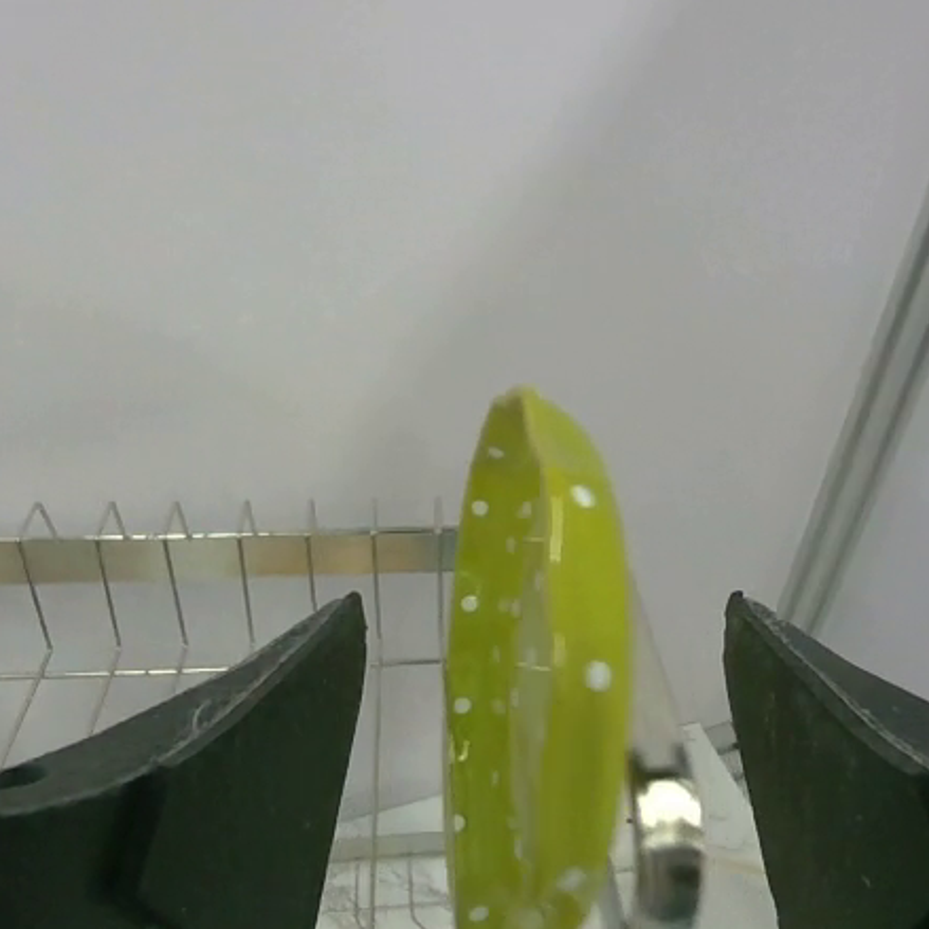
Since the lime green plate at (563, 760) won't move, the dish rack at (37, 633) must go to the right in the image to meet it.
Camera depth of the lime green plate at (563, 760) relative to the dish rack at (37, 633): closer.
